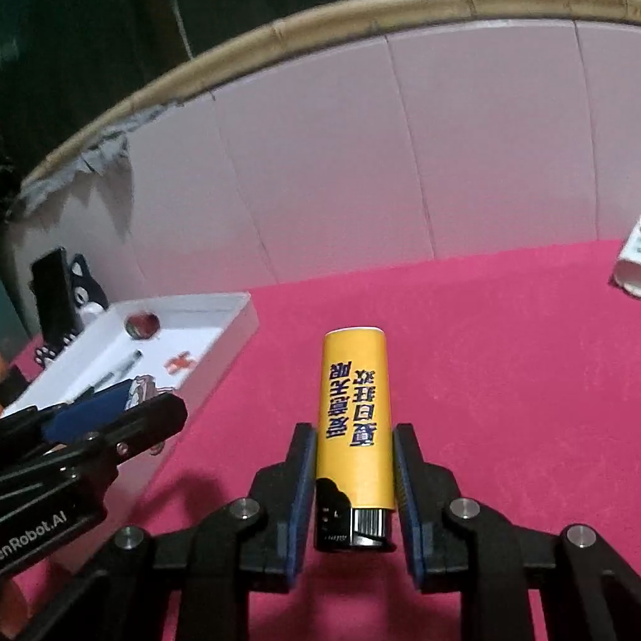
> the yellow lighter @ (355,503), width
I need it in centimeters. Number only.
2.1
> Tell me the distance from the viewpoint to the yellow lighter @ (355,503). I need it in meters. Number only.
0.096
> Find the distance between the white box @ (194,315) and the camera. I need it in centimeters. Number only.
41.7
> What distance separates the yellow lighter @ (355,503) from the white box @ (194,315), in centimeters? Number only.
37.5
